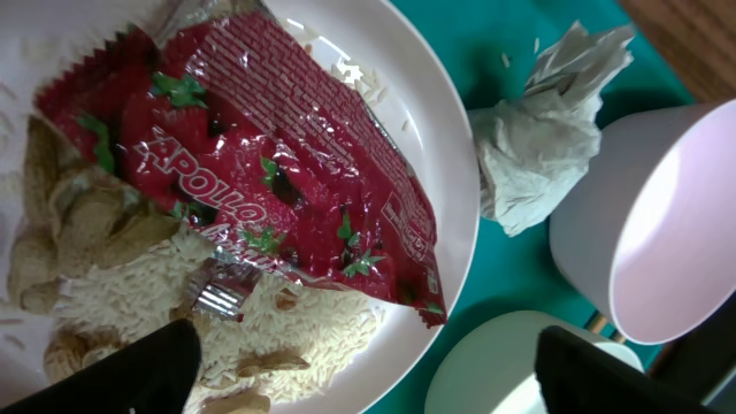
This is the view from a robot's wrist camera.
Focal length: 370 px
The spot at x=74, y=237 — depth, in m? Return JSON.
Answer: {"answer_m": 0.105}
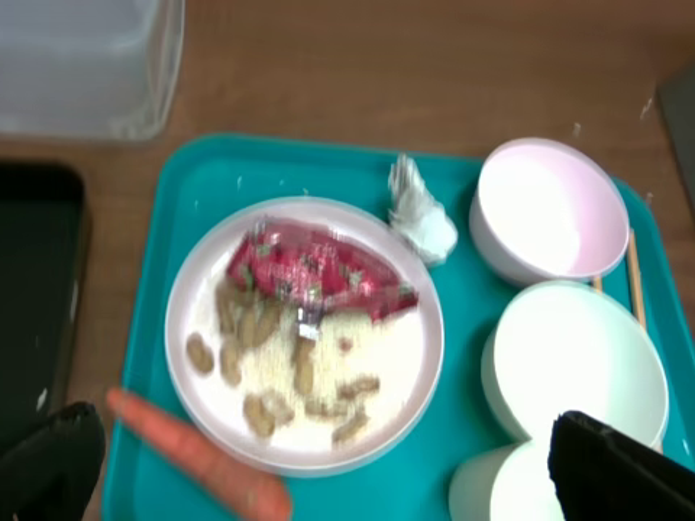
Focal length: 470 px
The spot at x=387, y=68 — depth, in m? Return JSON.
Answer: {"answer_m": 0.451}
